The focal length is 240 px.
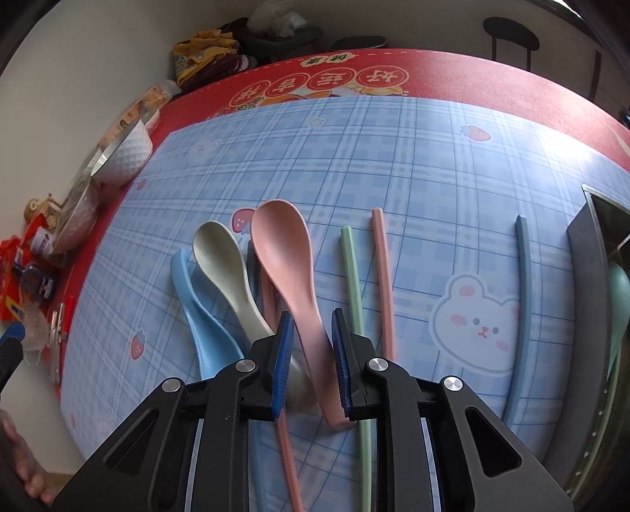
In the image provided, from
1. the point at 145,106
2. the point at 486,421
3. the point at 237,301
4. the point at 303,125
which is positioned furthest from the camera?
the point at 145,106

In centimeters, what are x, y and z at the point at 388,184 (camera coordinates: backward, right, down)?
(-16.5, 5.7, -5.6)

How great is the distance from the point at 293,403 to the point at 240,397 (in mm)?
72

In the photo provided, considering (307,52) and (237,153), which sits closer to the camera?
(237,153)

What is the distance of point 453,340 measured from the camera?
110 mm

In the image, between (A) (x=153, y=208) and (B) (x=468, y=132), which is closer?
(B) (x=468, y=132)

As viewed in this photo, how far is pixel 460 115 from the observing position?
0.572ft

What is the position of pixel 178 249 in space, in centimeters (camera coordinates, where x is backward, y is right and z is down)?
(-20.8, -12.6, -1.2)

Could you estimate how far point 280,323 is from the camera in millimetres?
105

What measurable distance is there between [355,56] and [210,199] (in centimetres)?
34.0

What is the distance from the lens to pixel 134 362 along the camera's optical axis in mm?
171

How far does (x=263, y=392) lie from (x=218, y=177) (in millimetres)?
226

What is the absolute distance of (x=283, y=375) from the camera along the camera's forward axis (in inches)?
3.14

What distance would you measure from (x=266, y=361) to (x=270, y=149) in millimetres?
209

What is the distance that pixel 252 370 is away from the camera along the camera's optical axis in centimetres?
7.4

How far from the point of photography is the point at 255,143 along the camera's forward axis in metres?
0.241

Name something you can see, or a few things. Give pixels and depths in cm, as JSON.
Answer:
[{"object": "red cloth", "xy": [453, 82], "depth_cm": 20.0}]

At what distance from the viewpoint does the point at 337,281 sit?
147 mm
